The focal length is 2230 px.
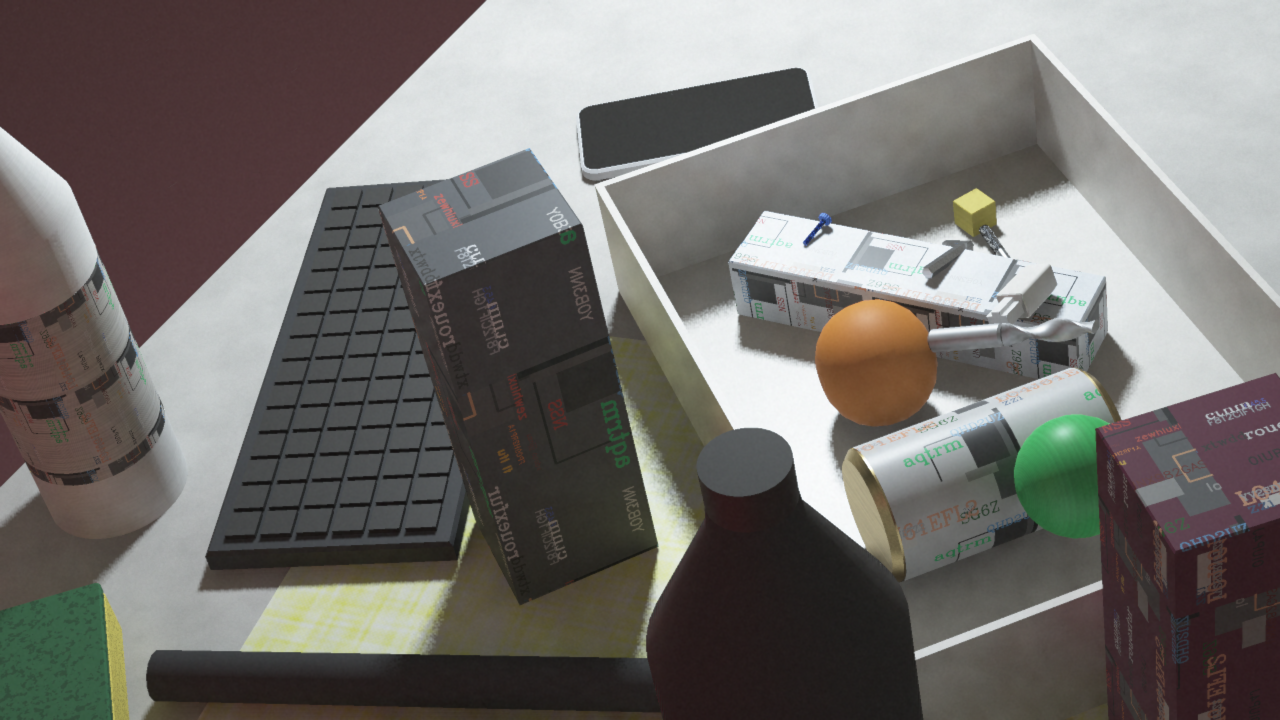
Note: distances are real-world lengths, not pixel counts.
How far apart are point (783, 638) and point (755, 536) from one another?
0.117 ft

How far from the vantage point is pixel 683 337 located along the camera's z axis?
1096mm

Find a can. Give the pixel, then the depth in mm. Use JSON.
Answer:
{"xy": [958, 475], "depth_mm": 1012}

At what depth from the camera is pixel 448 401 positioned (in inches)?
40.61

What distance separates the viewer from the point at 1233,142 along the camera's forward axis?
1.256 m

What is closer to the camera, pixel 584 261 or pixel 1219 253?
pixel 584 261

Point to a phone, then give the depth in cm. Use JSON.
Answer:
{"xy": [685, 120], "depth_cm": 134.6}

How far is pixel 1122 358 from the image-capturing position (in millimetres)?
1137

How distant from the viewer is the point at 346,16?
288.5cm

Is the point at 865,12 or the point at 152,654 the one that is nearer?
the point at 152,654

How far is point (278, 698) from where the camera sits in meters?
1.047

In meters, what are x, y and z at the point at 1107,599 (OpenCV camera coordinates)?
(0.184, 0.094, 0.880)

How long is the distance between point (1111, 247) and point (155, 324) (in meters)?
1.495

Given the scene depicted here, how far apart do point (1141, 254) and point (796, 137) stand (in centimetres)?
19.5

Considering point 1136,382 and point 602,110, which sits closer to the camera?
point 1136,382

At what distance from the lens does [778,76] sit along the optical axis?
1.364 meters

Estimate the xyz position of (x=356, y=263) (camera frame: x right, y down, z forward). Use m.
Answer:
(-0.163, -0.055, 1.280)

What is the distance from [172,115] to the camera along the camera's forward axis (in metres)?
2.780

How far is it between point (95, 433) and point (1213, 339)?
0.566 metres
